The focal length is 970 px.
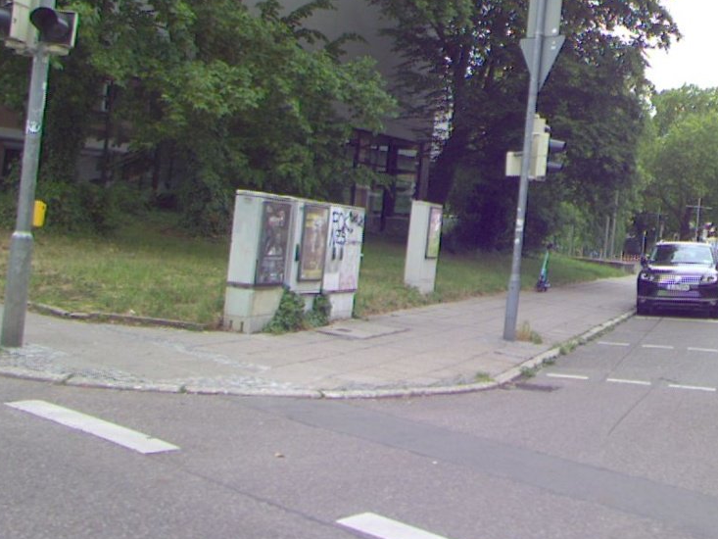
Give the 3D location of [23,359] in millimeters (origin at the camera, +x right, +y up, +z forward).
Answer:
(-2531, -665, 8326)

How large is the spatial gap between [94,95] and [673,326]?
11309mm

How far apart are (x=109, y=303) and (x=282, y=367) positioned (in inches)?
119

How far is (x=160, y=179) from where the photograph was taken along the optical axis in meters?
29.5

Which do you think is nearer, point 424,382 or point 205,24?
point 424,382

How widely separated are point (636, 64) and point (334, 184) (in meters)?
9.51

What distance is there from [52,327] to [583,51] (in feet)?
69.3

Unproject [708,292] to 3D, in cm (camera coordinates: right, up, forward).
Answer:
(763, -52, 2027)

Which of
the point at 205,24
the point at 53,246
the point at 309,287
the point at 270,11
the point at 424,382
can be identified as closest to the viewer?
the point at 424,382

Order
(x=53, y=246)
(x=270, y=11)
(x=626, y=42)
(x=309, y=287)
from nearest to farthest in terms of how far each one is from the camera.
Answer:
(x=309, y=287), (x=53, y=246), (x=270, y=11), (x=626, y=42)

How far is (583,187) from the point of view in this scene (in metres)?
27.6

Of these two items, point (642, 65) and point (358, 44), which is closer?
point (642, 65)

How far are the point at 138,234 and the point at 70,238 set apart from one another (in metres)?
3.56

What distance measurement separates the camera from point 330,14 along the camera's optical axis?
32.5 meters

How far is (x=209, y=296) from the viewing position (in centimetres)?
1187

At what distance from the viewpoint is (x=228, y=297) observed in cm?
1110

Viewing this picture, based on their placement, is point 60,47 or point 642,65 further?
point 642,65

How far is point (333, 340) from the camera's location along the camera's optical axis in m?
11.5

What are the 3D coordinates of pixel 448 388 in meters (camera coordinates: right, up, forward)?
(0.84, -1.06, 9.02)

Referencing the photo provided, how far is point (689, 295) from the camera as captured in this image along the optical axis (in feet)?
66.3

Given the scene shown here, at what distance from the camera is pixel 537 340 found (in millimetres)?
13295

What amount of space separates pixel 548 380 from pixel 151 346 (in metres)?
4.05

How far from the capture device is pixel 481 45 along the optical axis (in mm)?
29774
